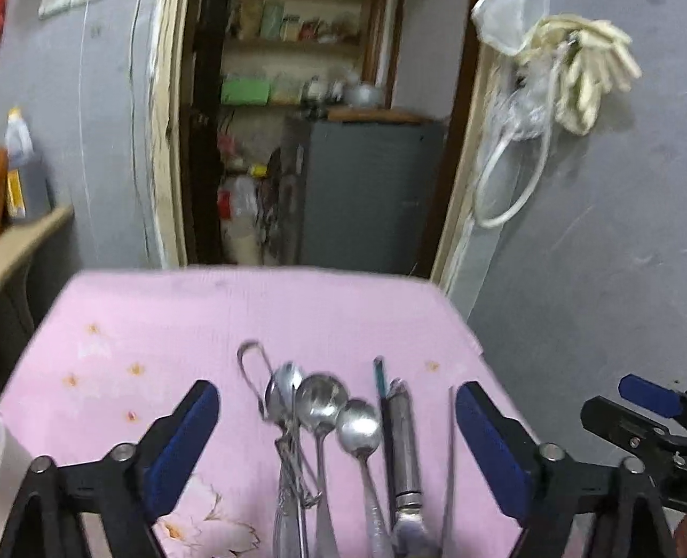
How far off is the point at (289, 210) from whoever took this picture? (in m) 1.283 m
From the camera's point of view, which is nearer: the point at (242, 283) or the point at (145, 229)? The point at (242, 283)
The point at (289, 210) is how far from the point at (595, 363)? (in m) 1.152 m
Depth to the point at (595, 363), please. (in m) 0.498 m
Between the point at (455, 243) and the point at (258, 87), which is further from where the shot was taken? The point at (258, 87)
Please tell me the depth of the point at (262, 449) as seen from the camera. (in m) 0.199 m
